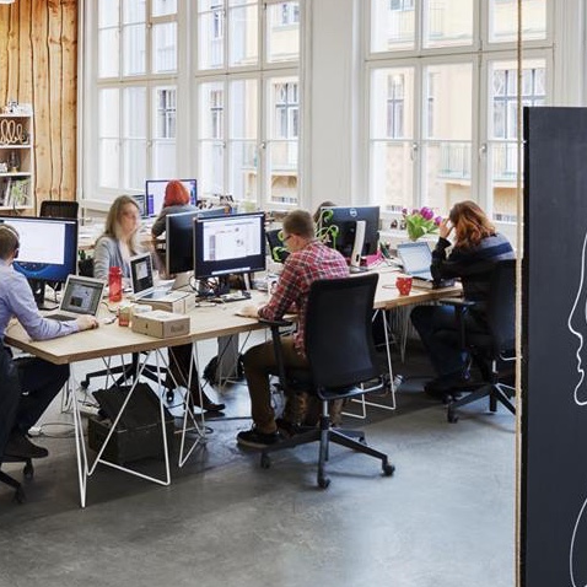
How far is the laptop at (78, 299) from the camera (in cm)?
532.0
